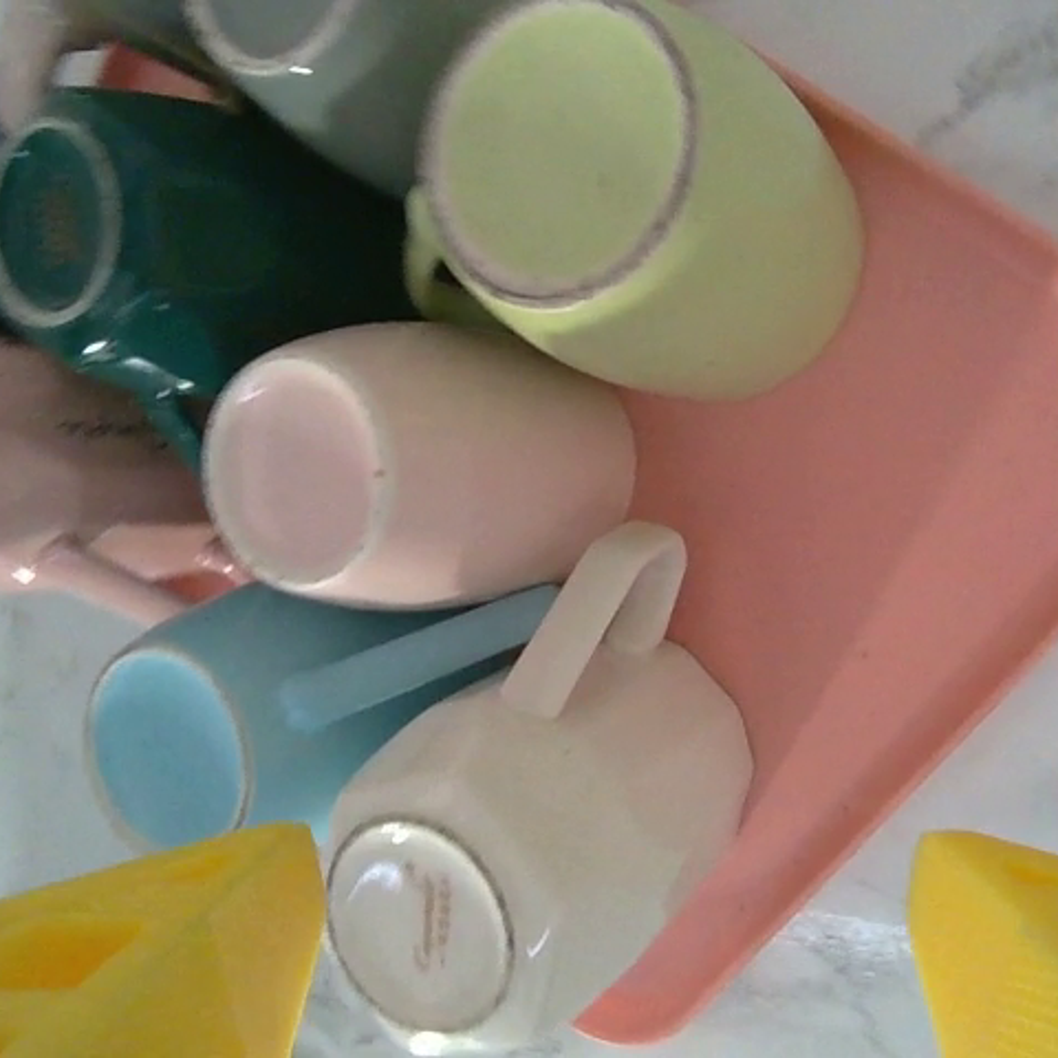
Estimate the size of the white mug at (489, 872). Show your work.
Real span ≈ 12.3 cm
Endpoints: (363, 994), (702, 669)
Span in pixels = √((702 - 363)² + (994 - 669)²) = 470 px
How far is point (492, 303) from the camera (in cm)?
17.0
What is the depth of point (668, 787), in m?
0.21
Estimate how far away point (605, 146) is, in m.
0.15
